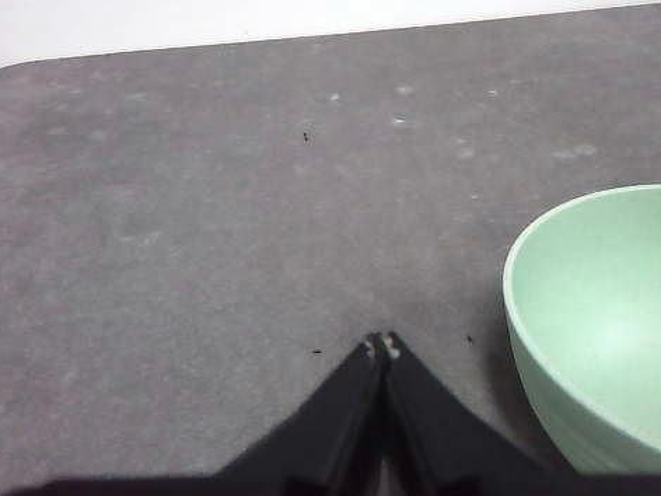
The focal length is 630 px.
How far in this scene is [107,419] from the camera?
287mm

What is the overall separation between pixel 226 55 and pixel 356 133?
10.84 inches

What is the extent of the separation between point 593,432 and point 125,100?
0.55 meters

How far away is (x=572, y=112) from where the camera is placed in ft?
1.66

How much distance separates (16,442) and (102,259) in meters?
0.13

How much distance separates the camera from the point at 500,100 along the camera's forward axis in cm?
54.2

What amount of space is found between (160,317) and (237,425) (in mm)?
90

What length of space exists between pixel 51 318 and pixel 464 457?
312 mm

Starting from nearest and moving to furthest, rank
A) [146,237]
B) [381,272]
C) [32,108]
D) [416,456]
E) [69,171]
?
[416,456] → [381,272] → [146,237] → [69,171] → [32,108]

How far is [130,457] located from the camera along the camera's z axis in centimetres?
26.9

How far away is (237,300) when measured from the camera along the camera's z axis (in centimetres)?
34.6

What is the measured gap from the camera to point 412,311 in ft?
1.06

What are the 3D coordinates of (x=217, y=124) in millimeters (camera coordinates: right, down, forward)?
(-96, -107, 553)

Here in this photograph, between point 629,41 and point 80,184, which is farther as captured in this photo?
point 629,41

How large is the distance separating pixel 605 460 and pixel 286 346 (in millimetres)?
167

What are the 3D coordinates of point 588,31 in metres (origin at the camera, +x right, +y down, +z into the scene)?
(0.286, -0.240, 0.679)

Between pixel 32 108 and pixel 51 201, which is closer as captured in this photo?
pixel 51 201

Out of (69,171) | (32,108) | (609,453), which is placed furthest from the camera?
(32,108)

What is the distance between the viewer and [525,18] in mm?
740

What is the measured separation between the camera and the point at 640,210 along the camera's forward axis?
0.858 ft

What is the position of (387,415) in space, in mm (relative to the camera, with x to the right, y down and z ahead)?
(10, 29, 111)

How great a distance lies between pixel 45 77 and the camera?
70.1 centimetres
